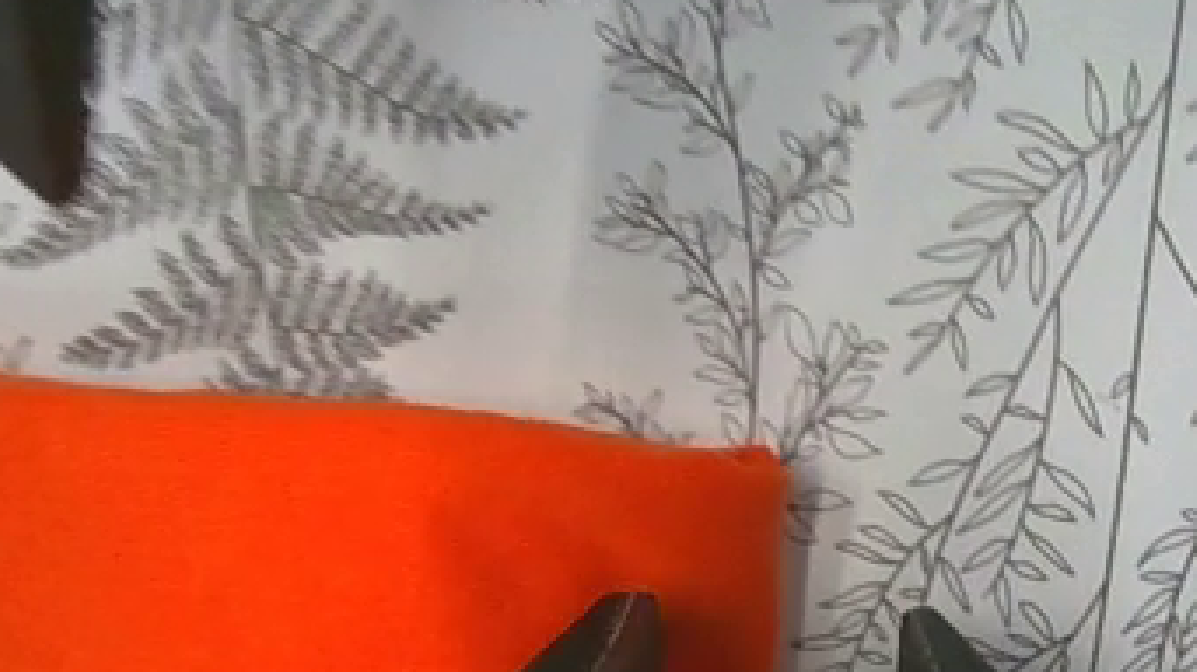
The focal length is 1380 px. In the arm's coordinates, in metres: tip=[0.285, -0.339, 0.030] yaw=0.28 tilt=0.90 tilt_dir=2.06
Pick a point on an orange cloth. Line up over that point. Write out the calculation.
Orange cloth: pixel (82, 628)
Going straight down, the gripper lands at: (796, 617)
Offset right in the image ≈ -0.085 m
Offset up in the image ≈ -0.003 m
Image right, in the arm's axes = (cos(yaw), sin(yaw)) = (cos(0.28), sin(0.28)) = (0.961, 0.276)
Image up, in the arm's axes = (-sin(yaw), cos(yaw)) = (-0.276, 0.961)
Move = offset right * image right + offset up * image up = -0.085 * (0.961, 0.276) + (-0.003) * (-0.276, 0.961) = (-0.081, -0.026) m
Goal = tip + move = (0.285, -0.339) + (-0.081, -0.026) = (0.204, -0.365) m
Distance to move = sqrt((-0.081)^2 + (-0.026)^2) = 0.085 m
Lined up before moving (within 0.02 m)? 0.085 >= 0.02, so no
